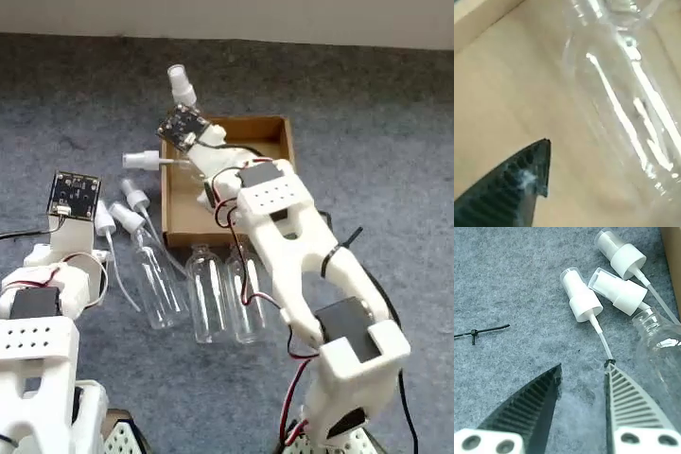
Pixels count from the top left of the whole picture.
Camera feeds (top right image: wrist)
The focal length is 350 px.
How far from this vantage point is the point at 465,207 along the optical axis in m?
0.092

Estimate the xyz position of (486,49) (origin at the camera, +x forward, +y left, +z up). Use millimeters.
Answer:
(158, 37, 29)

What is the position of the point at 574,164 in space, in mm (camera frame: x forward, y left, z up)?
(170, -3, -25)

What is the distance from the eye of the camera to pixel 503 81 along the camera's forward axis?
16.1cm

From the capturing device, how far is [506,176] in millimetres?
106

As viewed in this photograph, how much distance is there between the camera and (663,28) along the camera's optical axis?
175 millimetres

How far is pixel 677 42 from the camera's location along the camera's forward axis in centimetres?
17.8

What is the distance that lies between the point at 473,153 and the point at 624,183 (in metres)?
0.074

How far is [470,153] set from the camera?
0.160 m

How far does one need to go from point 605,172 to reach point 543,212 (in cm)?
3.5

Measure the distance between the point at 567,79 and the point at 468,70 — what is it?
1.79 inches

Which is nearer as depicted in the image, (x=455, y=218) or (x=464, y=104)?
(x=455, y=218)

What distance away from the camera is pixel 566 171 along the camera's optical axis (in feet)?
0.555

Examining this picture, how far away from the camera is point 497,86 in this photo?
6.32 inches

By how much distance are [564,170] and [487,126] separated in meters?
0.042

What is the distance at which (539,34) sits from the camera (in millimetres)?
163

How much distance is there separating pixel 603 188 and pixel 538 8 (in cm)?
9.2

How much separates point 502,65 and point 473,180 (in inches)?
2.09

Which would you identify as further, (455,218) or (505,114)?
(505,114)

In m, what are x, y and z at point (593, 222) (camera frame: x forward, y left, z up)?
(0.173, -0.013, -0.052)
